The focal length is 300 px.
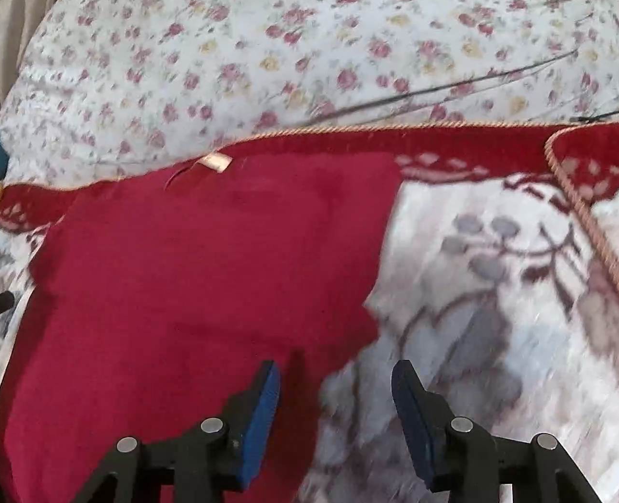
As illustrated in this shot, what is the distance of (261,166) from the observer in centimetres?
28.8

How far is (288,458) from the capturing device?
117mm

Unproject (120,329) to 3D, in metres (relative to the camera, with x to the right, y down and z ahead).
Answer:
(-0.134, 0.049, 0.172)

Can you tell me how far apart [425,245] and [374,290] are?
0.052 metres

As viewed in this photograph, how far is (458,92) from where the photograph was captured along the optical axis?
0.300 meters

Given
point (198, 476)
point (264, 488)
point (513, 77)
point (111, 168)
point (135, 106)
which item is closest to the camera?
point (198, 476)

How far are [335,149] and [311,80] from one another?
0.103 metres

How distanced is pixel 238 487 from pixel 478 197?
10.33 inches

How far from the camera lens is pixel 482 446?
0.054 meters

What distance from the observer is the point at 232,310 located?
164 millimetres

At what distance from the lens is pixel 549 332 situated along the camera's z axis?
129 mm

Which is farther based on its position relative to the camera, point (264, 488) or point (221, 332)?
point (221, 332)

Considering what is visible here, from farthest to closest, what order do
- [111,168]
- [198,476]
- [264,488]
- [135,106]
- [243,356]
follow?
[111,168] → [135,106] → [243,356] → [264,488] → [198,476]

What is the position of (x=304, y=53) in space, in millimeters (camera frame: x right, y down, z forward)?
(-12, -257, 319)

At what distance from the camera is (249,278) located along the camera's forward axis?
17.7 cm

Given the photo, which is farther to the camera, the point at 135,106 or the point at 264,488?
the point at 135,106

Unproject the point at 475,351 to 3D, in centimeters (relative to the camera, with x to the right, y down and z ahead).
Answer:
(8.7, 5.1, 13.1)

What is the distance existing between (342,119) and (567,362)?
0.345m

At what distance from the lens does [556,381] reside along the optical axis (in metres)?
0.109

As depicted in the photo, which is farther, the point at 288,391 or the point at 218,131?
the point at 218,131

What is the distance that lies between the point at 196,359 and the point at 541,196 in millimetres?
322

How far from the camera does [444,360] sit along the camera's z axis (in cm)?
13.3

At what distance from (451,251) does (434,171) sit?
11.6cm
